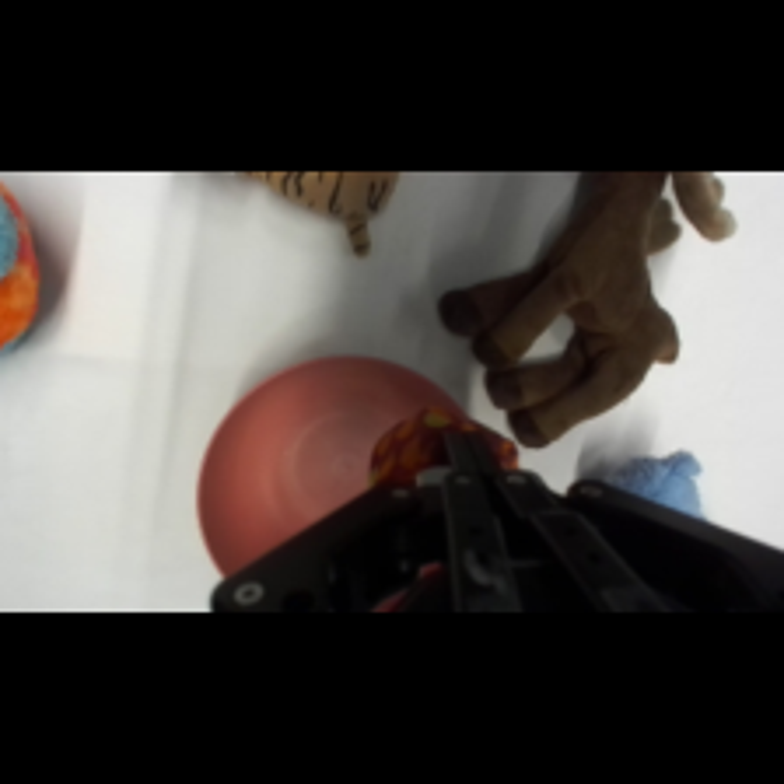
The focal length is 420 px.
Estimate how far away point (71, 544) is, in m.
0.311
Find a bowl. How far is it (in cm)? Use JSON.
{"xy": [299, 474], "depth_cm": 30.9}
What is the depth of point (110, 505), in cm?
30.8
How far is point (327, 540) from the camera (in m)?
0.094
